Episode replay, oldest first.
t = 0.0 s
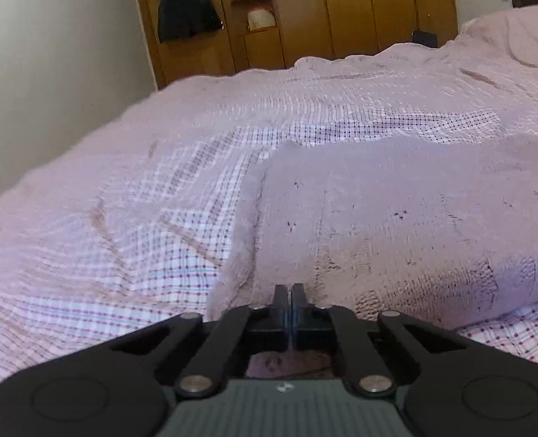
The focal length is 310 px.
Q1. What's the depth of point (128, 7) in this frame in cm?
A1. 278 cm.

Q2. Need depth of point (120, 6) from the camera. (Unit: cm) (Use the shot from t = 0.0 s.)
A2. 262 cm.

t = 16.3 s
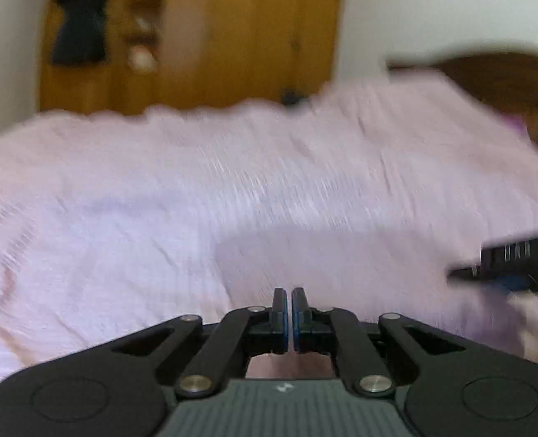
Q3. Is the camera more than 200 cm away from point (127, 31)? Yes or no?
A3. Yes.

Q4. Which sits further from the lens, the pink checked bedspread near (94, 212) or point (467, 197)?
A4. Point (467, 197).

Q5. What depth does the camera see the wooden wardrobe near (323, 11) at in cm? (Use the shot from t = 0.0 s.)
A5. 238 cm.

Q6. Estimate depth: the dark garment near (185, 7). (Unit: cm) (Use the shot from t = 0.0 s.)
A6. 285 cm.

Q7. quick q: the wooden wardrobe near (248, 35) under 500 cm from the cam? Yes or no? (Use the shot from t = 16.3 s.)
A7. Yes.

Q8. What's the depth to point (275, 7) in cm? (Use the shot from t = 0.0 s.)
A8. 242 cm.

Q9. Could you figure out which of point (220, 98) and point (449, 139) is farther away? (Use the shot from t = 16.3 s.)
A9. Point (220, 98).

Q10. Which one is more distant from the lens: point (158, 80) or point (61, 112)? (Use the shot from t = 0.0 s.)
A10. Point (158, 80).

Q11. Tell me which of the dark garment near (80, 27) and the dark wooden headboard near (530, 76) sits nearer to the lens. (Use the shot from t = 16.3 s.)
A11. The dark wooden headboard.

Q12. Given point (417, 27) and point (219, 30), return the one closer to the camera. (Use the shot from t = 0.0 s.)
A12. Point (417, 27).

